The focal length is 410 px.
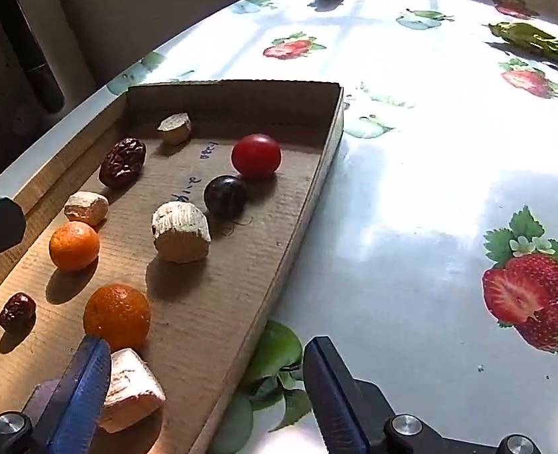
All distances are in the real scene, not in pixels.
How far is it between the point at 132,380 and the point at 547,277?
212mm

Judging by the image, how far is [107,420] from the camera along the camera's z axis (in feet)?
0.464

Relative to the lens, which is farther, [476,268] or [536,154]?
[536,154]

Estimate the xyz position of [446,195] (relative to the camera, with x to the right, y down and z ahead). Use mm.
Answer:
(105, -19, 240)

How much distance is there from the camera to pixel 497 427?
0.142 metres

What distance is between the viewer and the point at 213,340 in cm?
19.1

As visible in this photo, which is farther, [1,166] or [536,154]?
[1,166]

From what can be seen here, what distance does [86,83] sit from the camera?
1760 millimetres

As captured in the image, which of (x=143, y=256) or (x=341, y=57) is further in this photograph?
(x=341, y=57)

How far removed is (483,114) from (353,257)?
0.183m

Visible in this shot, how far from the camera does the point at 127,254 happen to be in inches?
9.33

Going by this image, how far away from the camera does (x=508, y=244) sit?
0.207m

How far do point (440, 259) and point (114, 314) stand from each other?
0.167 m

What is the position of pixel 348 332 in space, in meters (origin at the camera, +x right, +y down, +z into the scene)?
(0.034, 0.049, 0.187)

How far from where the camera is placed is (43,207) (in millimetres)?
271

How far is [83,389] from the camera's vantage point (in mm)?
85

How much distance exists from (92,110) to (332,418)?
369 mm

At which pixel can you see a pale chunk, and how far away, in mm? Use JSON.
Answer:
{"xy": [131, 390], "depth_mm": 144}
